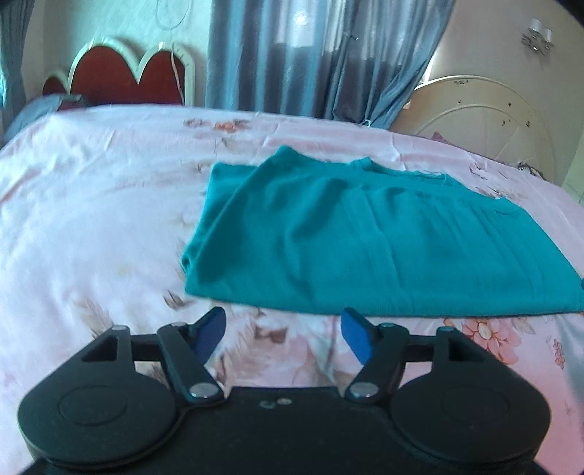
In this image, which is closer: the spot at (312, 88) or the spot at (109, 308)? spot at (109, 308)
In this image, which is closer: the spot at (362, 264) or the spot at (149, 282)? spot at (149, 282)
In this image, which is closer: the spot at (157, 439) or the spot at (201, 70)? spot at (157, 439)
